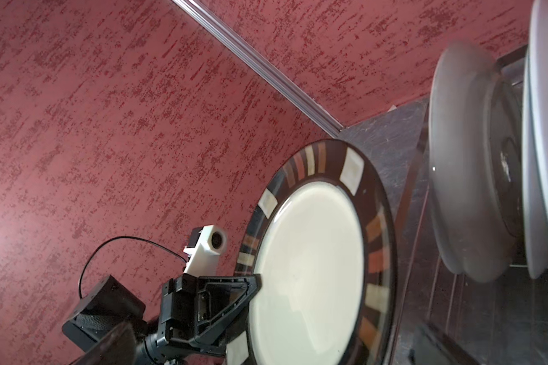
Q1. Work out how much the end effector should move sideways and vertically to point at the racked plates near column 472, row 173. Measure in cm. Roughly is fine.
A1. Move the gripper 15 cm to the right and 0 cm up.

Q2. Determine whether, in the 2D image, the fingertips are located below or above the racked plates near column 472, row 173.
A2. The fingertips appear below the racked plates near column 472, row 173 in the 2D image.

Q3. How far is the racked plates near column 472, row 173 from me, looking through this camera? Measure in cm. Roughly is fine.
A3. I'd say 20 cm.

